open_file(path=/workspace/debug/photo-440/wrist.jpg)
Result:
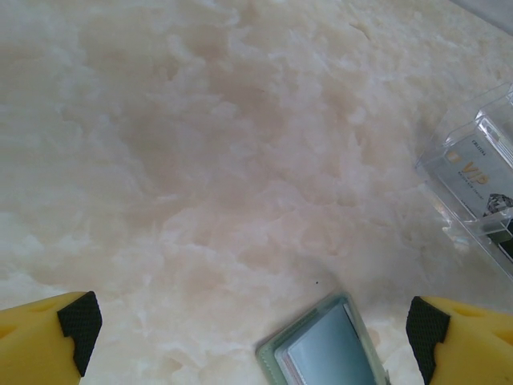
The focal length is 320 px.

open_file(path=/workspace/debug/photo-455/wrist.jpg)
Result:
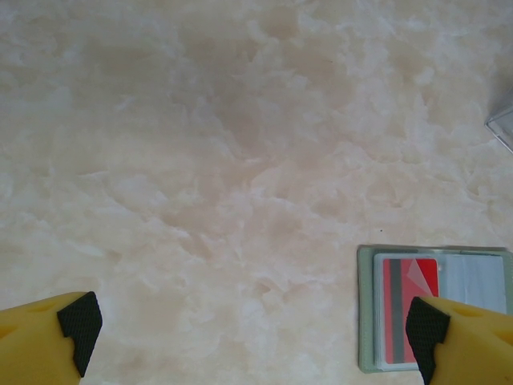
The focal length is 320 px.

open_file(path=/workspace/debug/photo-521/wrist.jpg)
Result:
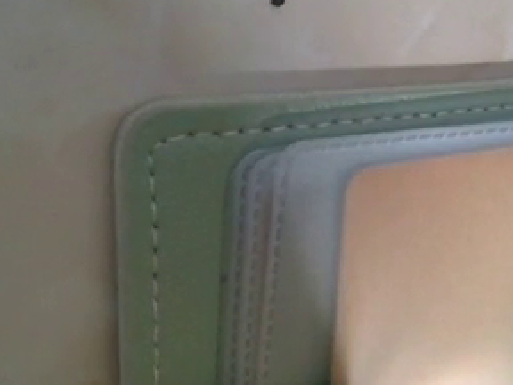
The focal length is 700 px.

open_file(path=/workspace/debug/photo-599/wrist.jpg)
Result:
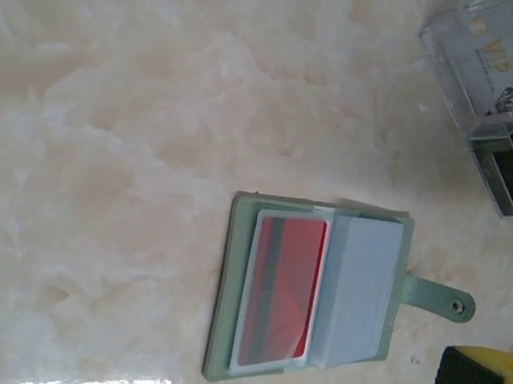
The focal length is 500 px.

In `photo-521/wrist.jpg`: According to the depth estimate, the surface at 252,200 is 8.1 cm from the camera.
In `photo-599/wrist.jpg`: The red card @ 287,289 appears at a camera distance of 29.4 cm.
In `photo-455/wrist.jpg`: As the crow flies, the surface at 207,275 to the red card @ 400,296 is 16.5 cm.
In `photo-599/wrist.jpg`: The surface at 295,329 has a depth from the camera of 30.3 cm.
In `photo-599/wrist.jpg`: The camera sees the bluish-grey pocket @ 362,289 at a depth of 33.3 cm.
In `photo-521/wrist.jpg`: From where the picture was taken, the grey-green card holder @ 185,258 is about 8.0 cm away.
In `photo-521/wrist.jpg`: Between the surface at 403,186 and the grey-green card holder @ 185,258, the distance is 3.0 cm.
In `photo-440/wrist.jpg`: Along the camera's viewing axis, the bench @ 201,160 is 23.5 cm out.
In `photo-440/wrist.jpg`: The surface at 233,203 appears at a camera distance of 23.7 cm.
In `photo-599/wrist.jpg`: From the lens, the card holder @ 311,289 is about 30.7 cm away.
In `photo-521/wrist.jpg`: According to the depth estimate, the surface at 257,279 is 8.5 cm from the camera.
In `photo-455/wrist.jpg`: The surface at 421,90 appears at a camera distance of 31.0 cm.
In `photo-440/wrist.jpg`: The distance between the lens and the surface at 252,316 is 22.3 cm.
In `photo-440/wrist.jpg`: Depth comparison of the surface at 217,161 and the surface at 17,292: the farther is the surface at 217,161.
